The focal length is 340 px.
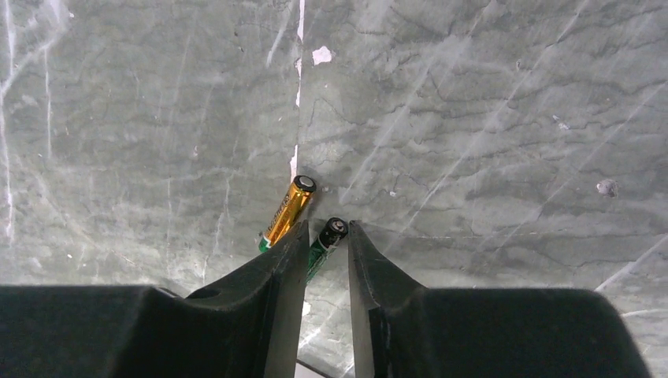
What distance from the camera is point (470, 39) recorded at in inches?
4.41

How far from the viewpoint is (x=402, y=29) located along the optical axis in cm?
11.6

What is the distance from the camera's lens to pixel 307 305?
0.18 m

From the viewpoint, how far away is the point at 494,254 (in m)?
0.14

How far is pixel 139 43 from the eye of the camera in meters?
0.14

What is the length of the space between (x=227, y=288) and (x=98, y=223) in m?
0.17

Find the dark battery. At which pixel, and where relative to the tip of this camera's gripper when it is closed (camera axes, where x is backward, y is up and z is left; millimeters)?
(325, 244), offset (-4, -7, 1)

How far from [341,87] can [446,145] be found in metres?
0.04

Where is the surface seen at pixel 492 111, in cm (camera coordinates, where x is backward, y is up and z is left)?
(-11.9, 2.7, -5.3)

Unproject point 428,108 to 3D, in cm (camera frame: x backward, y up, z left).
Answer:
(-12.4, 2.9, -3.2)

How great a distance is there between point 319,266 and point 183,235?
3.02 inches

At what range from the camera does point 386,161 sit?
13.6 centimetres

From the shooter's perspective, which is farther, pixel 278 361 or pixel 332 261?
pixel 332 261

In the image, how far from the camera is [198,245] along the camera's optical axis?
18.2 centimetres

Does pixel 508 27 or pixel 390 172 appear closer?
pixel 508 27

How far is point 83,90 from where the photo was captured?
0.528 feet

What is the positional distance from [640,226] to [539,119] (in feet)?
0.18

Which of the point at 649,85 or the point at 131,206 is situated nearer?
the point at 649,85

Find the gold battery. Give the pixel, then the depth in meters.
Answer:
(287, 212), 0.148 meters
